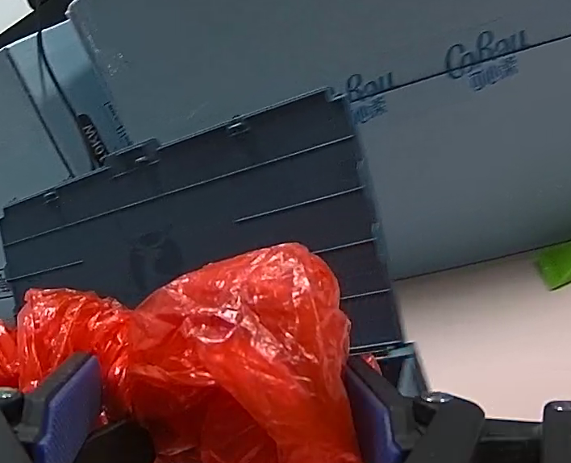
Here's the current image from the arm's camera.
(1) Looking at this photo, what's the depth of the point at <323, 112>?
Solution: Its depth is about 216mm.
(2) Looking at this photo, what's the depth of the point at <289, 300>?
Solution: Its depth is about 120mm.
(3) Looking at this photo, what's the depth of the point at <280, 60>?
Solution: Its depth is about 365mm.
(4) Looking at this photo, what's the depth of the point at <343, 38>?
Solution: Its depth is about 348mm.
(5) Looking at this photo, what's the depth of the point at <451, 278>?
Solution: Its depth is about 400mm.
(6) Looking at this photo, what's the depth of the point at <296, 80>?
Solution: Its depth is about 370mm.
